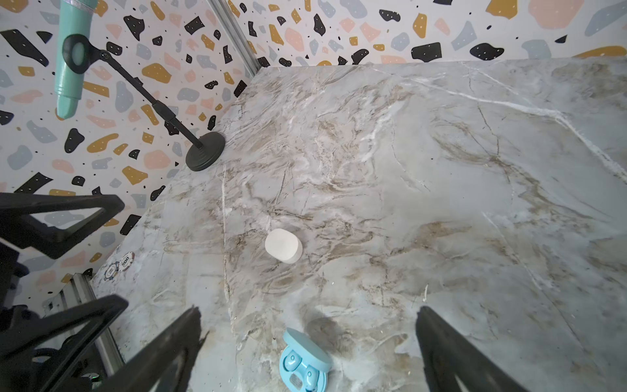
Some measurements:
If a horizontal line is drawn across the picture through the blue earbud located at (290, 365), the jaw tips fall above it.
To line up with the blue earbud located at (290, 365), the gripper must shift left.
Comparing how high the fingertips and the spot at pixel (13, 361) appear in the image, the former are higher.
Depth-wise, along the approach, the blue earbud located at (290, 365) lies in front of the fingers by 78 mm.
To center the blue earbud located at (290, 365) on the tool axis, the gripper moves 21 mm left and 183 mm down.
